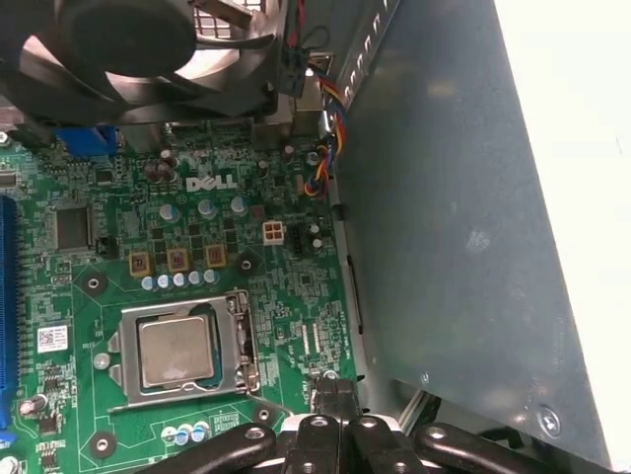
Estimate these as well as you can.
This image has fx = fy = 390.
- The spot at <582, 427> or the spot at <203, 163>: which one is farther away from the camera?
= spot at <203, 163>
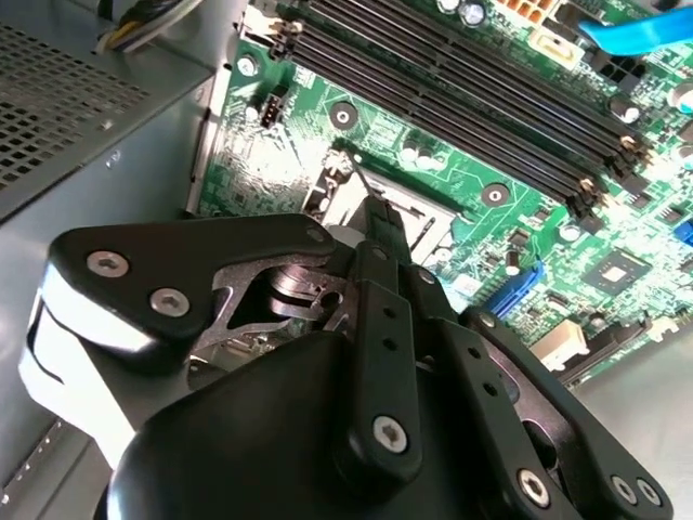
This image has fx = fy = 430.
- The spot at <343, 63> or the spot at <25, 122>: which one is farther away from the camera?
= spot at <343, 63>
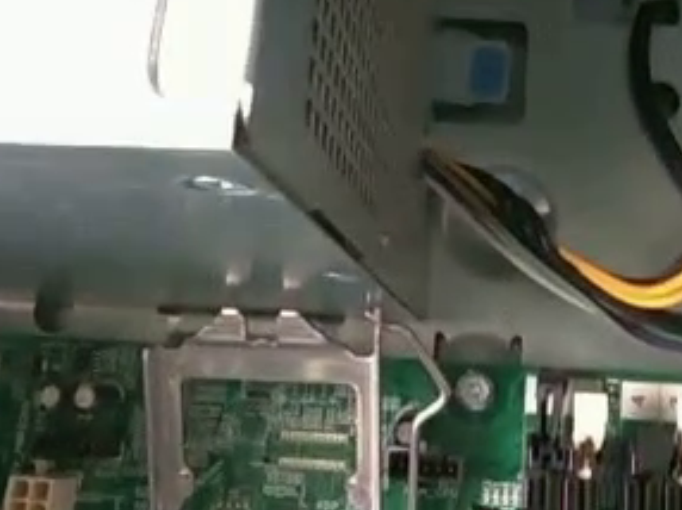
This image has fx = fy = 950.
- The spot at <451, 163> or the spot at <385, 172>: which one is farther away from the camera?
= spot at <451, 163>
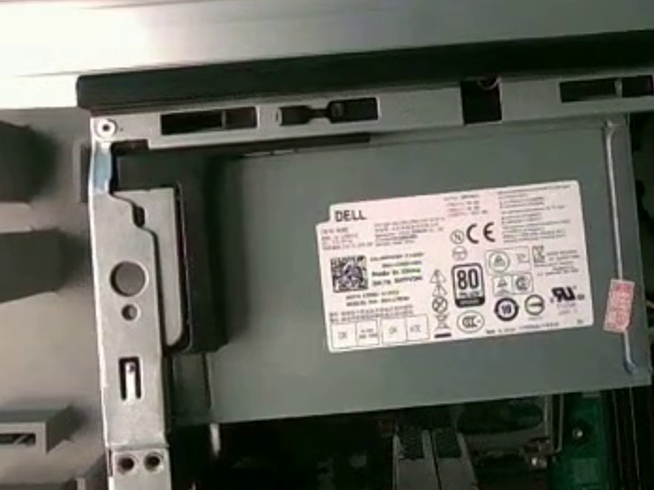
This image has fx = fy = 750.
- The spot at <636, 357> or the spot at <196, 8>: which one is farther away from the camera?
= spot at <196, 8>
